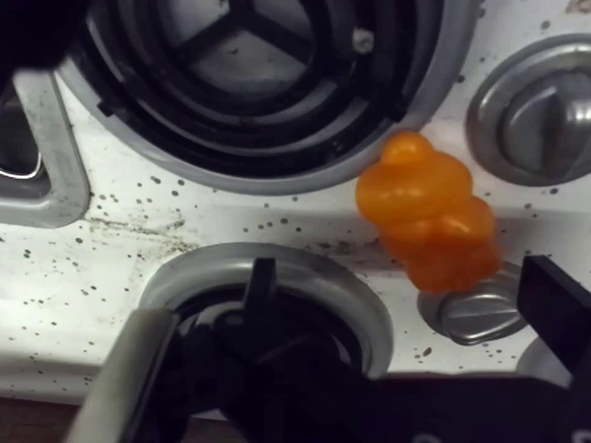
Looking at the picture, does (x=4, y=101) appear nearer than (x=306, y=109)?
No

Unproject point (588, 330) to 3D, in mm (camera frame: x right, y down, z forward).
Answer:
(77, 29, 115)

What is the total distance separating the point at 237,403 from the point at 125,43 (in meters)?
0.112

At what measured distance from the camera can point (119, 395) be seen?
0.282 feet

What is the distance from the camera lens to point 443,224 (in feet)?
0.484

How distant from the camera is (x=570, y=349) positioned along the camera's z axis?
0.123 m

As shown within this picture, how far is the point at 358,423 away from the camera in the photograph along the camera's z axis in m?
0.075

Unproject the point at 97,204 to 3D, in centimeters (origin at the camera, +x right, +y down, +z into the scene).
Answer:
(-8.7, -0.7, 20.6)

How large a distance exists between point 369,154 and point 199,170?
0.063 meters

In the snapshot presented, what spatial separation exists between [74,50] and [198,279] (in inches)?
4.20

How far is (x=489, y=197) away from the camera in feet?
0.559

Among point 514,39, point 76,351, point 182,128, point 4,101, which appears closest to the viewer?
point 514,39

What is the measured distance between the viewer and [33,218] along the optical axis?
212 millimetres

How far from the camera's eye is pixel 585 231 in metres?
0.174

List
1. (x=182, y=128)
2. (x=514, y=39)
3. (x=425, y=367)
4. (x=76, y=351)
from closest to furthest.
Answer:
(x=514, y=39)
(x=182, y=128)
(x=425, y=367)
(x=76, y=351)

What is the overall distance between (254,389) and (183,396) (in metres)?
0.016

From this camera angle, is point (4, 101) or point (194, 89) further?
point (4, 101)

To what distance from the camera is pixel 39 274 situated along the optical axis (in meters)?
0.242

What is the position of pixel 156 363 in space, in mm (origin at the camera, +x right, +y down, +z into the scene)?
(-29, 30, 96)

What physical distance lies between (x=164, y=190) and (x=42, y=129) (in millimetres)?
50

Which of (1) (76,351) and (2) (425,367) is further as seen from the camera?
(1) (76,351)

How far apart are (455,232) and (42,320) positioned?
23.8 centimetres

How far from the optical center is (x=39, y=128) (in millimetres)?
182
